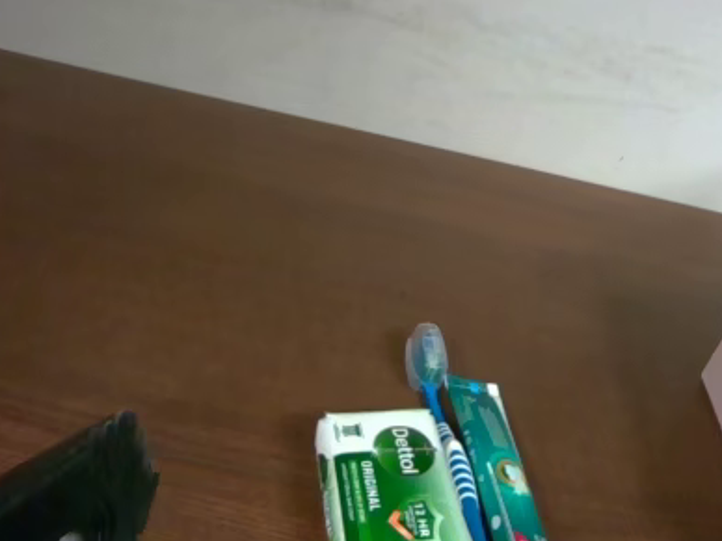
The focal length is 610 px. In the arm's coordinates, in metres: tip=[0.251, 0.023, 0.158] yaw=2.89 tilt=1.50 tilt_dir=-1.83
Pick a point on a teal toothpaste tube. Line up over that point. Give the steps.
Teal toothpaste tube: at (508, 504)
Spot straight below the gripper: below the picture
Offset right in the picture: about 0.061 m
Offset up in the picture: about 0.101 m
Picture right, in the arm's axes = (cos(yaw), sin(yaw)) = (cos(2.89), sin(2.89)) = (-0.969, 0.249)
Picture up, in the arm's axes = (-sin(yaw), cos(yaw)) = (-0.249, -0.969)
Move = offset right * picture right + offset up * picture up = 0.061 * (-0.969, 0.249) + 0.101 * (-0.249, -0.969) = (-0.084, -0.083) m
Goal = tip + move = (0.251, 0.023) + (-0.084, -0.083) = (0.167, -0.060) m
Distance to move = sqrt((-0.084)^2 + (-0.083)^2) = 0.118 m
Lined up already (within 0.02 m)? 0.118 >= 0.02, so no
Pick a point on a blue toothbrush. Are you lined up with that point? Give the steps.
Blue toothbrush: at (427, 357)
Spot straight below the gripper: below the picture
Offset right in the picture: about 0.021 m
Offset up in the picture: about 0.184 m
Picture right, in the arm's axes = (cos(yaw), sin(yaw)) = (cos(2.89), sin(2.89)) = (-0.969, 0.249)
Picture up, in the arm's axes = (-sin(yaw), cos(yaw)) = (-0.249, -0.969)
Move = offset right * picture right + offset up * picture up = 0.021 * (-0.969, 0.249) + 0.184 * (-0.249, -0.969) = (-0.066, -0.173) m
Goal = tip + move = (0.251, 0.023) + (-0.066, -0.173) = (0.185, -0.150) m
Distance to move = sqrt((-0.066)^2 + (-0.173)^2) = 0.185 m
Lined up (within 0.02 m)? 0.185 >= 0.02, so no
